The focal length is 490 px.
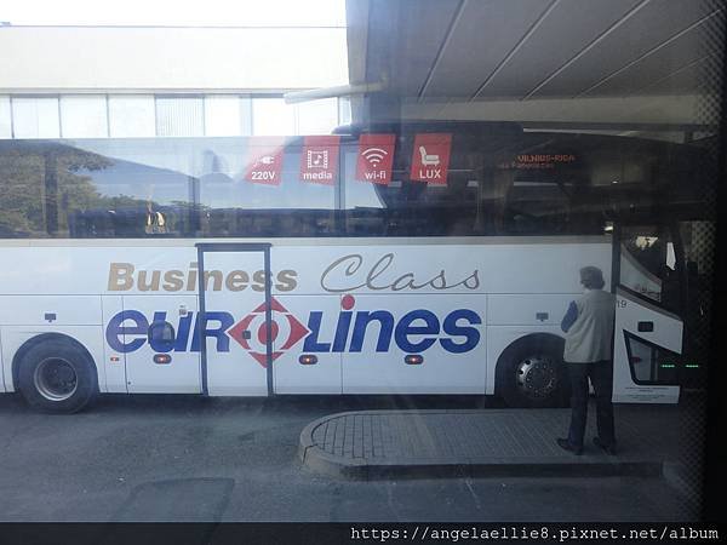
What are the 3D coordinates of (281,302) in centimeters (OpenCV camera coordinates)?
(-95, 34, 568)

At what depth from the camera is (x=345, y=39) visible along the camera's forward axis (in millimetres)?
6805

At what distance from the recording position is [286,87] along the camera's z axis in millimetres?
8086

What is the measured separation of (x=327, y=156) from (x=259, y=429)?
3136 mm

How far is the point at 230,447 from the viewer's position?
497 centimetres

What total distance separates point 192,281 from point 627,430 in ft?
16.3

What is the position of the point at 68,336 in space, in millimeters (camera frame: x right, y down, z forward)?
(-3471, 748, 5762)

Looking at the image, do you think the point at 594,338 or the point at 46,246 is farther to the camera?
the point at 46,246

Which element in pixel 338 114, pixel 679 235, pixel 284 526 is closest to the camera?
pixel 284 526

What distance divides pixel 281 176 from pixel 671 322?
4.66m

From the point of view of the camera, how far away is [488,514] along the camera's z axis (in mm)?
3748

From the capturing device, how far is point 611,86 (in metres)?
7.91

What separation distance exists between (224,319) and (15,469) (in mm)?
2366

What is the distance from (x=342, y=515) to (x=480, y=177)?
3.72 m

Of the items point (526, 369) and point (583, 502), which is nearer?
point (583, 502)

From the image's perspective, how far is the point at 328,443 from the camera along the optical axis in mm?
4664

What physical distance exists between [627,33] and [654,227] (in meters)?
2.37

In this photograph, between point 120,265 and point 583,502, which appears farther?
point 120,265

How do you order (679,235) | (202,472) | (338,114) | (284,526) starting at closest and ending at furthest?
(284,526) < (202,472) < (679,235) < (338,114)

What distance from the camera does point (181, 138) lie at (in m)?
5.58

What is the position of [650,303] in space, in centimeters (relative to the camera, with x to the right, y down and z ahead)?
(322, 35, 550)

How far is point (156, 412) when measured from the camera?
601 cm

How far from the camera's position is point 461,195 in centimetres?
551
